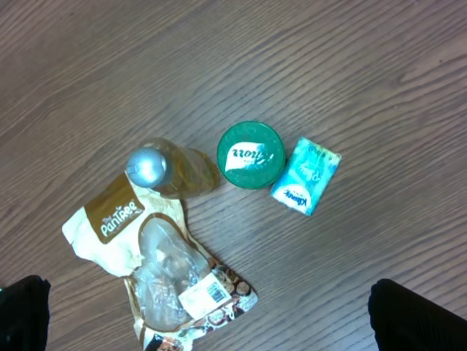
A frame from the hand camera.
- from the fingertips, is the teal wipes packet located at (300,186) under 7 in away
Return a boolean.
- false
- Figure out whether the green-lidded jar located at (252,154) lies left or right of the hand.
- right
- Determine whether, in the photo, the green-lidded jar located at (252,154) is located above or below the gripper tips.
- above
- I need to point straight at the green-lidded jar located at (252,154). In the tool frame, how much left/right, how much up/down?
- 0.031 m to the right, 0.034 m down
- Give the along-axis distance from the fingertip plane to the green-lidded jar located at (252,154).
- 0.209 m
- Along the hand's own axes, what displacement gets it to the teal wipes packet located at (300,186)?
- 0.090 m to the right, 0.084 m down, 0.244 m forward
